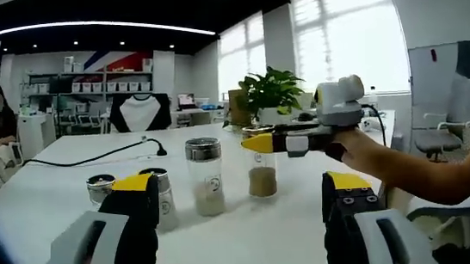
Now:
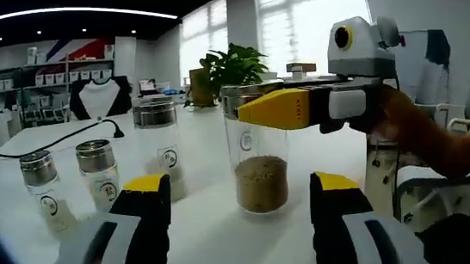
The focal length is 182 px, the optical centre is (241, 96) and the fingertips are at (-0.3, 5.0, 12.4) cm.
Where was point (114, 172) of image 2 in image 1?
[169, 195]
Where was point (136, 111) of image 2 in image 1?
[188, 148]
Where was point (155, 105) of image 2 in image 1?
[204, 144]
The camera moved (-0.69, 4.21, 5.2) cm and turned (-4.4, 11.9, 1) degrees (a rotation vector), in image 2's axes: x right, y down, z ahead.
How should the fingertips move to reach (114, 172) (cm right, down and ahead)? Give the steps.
In image 1: (169, 195)
Lens distortion: too large to triangulate
Estimated depth ≈ 14.0 cm
Right of the camera ≈ -13.0 cm
Down from the camera ≈ 7.8 cm
Offset = (right, down, depth) − fingertips = (-13.0, 7.8, 14.0) − (-0.3, 5.0, 12.4) = (-12.7, 2.8, 1.6) cm
If I closed now, would that point be between the fingertips? no
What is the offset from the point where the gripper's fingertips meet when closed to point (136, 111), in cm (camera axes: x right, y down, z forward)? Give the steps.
In image 1: (188, 148)
Lens distortion: too large to triangulate
Estimated depth ≈ 17.9 cm
Right of the camera ≈ -11.8 cm
Down from the camera ≈ 1.7 cm
Offset = (right, down, depth) − fingertips = (-11.8, 1.7, 17.9) − (-0.3, 5.0, 12.4) = (-11.5, -3.3, 5.5) cm
If I closed now, would that point be between the fingertips? no
